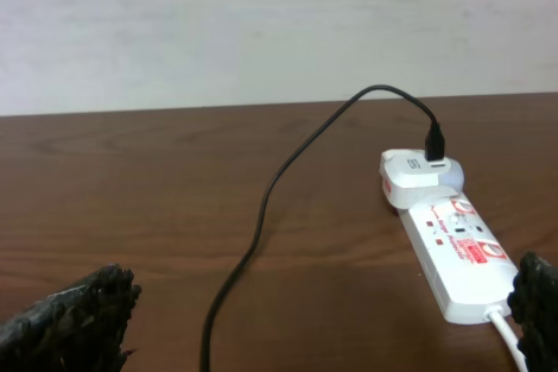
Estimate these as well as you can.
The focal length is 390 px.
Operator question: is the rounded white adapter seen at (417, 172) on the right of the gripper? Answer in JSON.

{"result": true}

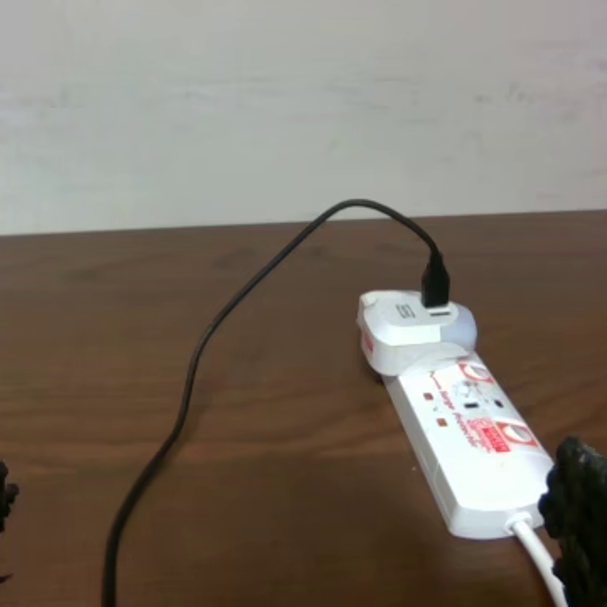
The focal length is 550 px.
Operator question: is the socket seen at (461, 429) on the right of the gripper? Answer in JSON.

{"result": true}

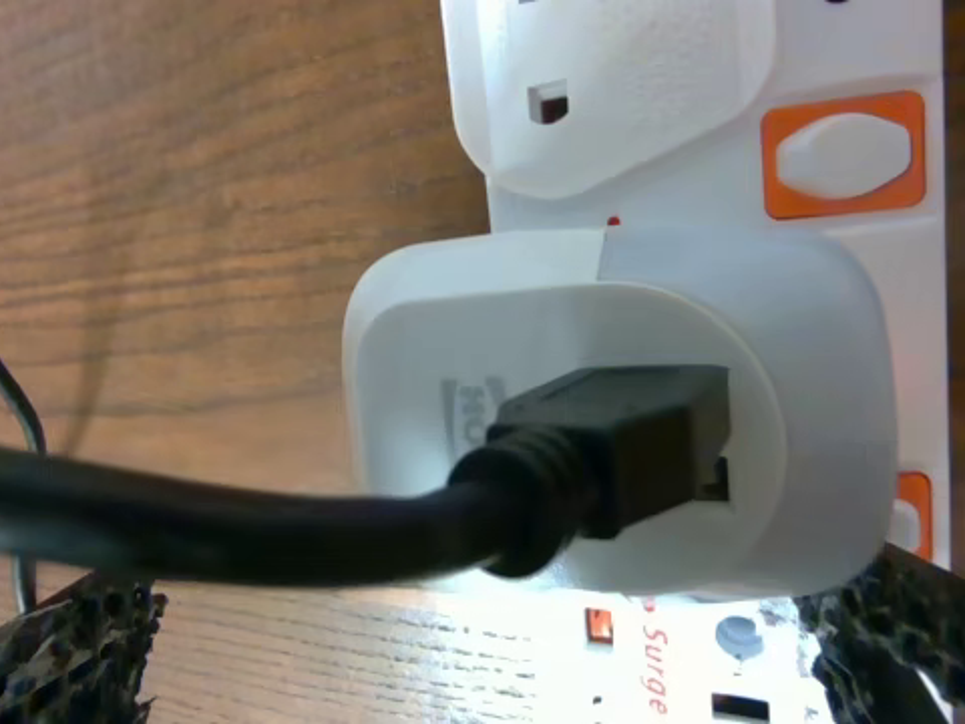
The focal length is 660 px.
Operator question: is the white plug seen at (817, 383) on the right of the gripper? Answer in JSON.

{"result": true}

